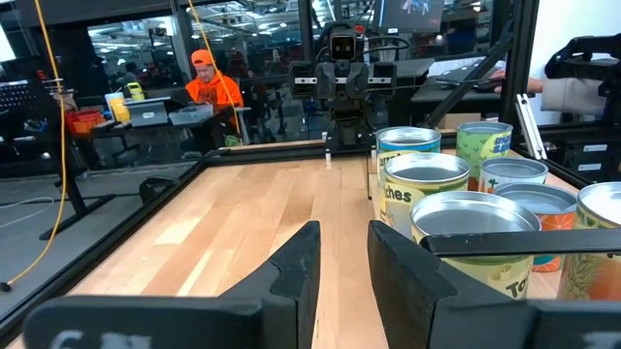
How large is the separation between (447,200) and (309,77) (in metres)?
0.436

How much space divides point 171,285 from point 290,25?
3.501 meters

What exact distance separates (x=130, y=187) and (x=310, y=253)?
3886 millimetres

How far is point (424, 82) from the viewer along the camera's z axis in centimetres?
120.4

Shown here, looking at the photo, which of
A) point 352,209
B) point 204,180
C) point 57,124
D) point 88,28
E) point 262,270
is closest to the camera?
point 262,270

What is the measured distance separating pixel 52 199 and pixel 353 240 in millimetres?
4103

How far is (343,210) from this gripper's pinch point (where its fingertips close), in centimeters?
40.6

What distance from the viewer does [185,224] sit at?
52.8 cm

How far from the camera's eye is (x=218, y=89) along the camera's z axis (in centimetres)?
270.1

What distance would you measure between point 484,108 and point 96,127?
2.326 meters

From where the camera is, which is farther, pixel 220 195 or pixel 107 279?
pixel 220 195

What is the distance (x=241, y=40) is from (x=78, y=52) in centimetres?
179.7

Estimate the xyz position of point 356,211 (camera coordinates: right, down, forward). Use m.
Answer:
(0.069, 0.055, 0.504)

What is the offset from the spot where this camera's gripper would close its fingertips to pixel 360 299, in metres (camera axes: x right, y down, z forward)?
(0.039, 0.108, 0.217)

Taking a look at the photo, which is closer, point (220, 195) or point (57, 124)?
point (220, 195)

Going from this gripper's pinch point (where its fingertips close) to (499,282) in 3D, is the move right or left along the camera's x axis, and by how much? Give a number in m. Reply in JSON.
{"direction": "right", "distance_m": 0.084}

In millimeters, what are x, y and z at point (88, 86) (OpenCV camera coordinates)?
(-2509, -1018, 3473)

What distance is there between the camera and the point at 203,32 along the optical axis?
324.1cm

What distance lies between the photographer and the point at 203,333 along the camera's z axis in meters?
0.036

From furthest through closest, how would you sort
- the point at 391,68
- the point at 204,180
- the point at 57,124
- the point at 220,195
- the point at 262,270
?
the point at 57,124 > the point at 204,180 > the point at 220,195 > the point at 391,68 > the point at 262,270

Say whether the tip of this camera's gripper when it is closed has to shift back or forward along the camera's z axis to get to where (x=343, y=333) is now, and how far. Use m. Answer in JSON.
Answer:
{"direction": "forward", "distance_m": 0.179}

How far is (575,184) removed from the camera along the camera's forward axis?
0.509m

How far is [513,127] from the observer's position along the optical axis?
2.255 feet

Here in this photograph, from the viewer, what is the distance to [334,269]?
0.377 meters

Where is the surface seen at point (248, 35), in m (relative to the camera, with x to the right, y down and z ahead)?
(-0.699, -1.545, 3.392)

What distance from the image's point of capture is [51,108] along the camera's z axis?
2.061m

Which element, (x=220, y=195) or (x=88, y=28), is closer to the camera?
(x=220, y=195)
